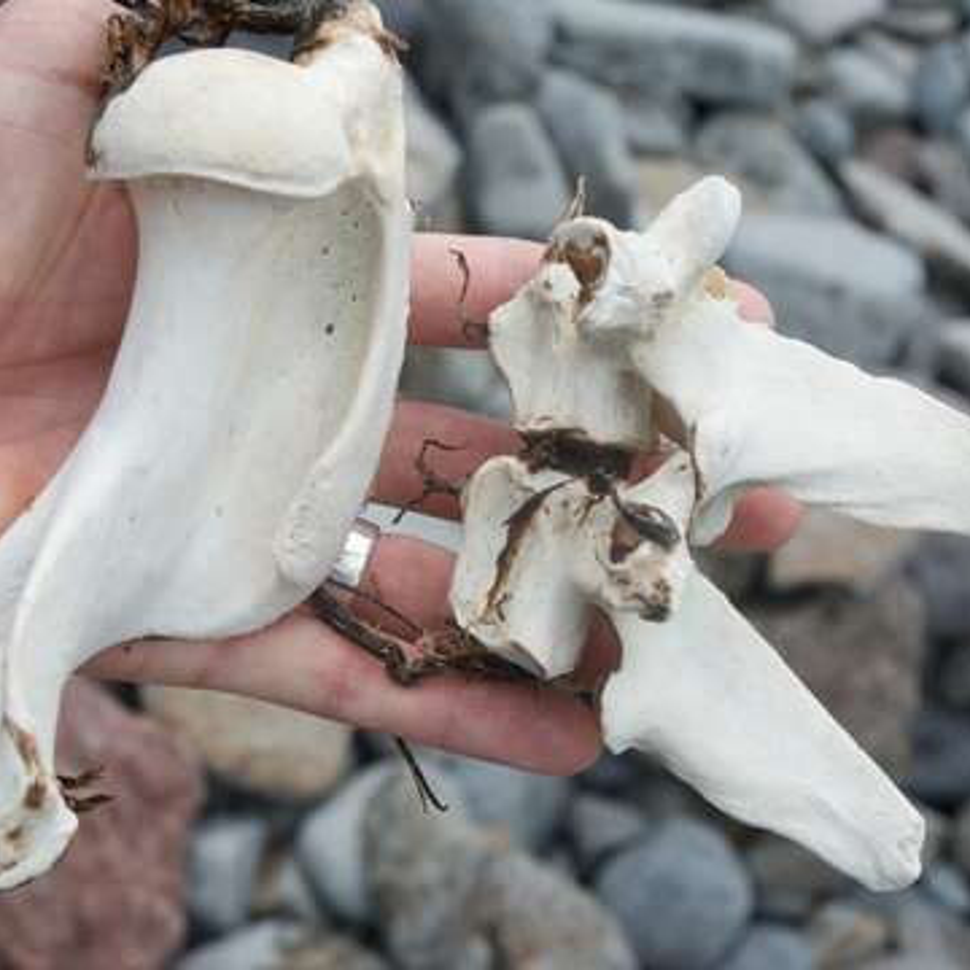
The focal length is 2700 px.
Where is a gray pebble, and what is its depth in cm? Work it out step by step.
Pixel: (831, 289)
Edge pixels: (739, 233), (928, 330)
Size in the image = √((928 − 739)² + (330 − 233)²) = 212 px
Real size ≈ 6.8 cm
Depth = focal length × real size / size in the image = 2700 × 6.8 / 212 = 86.6 cm
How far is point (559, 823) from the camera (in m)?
0.76
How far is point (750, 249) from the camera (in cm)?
85.9
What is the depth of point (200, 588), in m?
0.52
